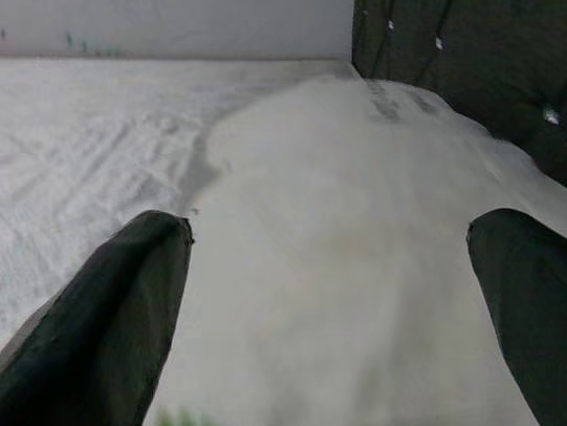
Question: Which is the far one, the surface at (175, 125) or the surface at (385, 402)?
Answer: I think the surface at (175, 125).

Question: Could you estimate how far the surface at (401, 30) is from the camera?
Answer: It's roughly 713 mm from the lens.

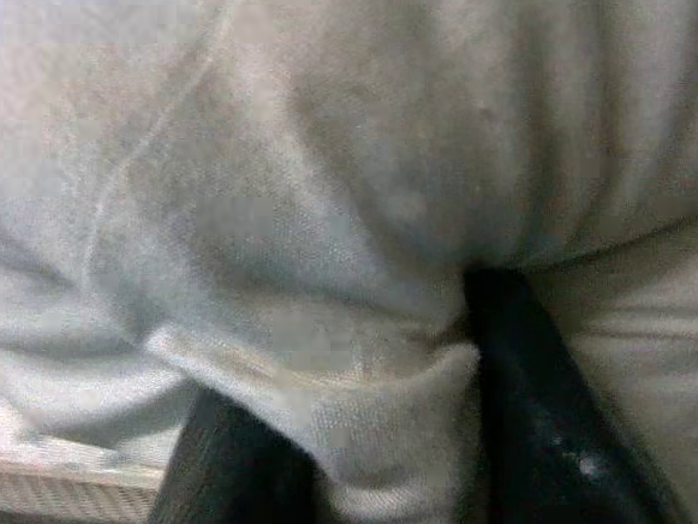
Question: Could you estimate how far the surface at (632, 214) is from the camera?
Answer: It's roughly 73 mm from the lens.

